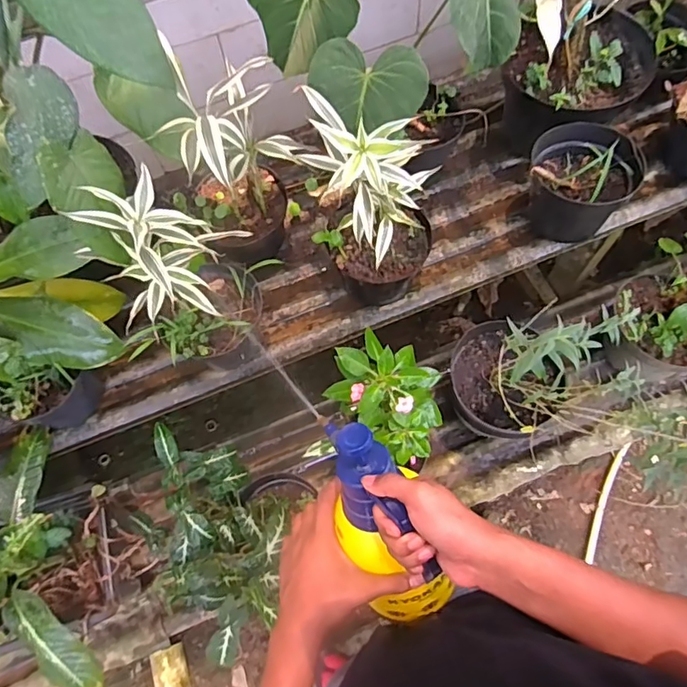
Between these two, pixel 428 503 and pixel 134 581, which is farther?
pixel 134 581

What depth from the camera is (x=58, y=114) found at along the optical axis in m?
0.597

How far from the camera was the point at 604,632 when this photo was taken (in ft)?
1.364

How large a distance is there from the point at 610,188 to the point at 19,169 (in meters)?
0.926

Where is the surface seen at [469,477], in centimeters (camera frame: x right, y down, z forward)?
(28.0, 29.6, 115.7)

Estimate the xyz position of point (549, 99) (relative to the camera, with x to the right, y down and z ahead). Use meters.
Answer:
(0.362, -0.430, 0.919)

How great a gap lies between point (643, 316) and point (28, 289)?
118.4cm

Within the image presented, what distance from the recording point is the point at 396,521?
471 mm

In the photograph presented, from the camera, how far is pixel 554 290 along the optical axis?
1.359m

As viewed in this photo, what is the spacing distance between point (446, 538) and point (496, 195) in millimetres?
820

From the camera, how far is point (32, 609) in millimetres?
755

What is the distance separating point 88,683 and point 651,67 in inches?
54.73

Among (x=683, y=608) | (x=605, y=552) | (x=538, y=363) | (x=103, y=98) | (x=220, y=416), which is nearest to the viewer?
(x=683, y=608)

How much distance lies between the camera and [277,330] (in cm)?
98.8

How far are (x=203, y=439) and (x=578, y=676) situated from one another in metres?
1.575

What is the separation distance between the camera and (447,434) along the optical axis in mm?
1199

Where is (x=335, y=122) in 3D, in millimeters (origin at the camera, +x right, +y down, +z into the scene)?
(-11, -303, 718)

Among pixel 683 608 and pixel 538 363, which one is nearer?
pixel 683 608

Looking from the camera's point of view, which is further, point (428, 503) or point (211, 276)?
point (211, 276)

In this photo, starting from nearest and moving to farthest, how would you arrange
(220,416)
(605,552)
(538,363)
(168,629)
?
1. (538,363)
2. (168,629)
3. (605,552)
4. (220,416)

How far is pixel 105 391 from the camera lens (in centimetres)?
95.4

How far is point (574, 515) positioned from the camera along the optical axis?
1560 millimetres

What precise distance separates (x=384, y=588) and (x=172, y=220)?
509mm
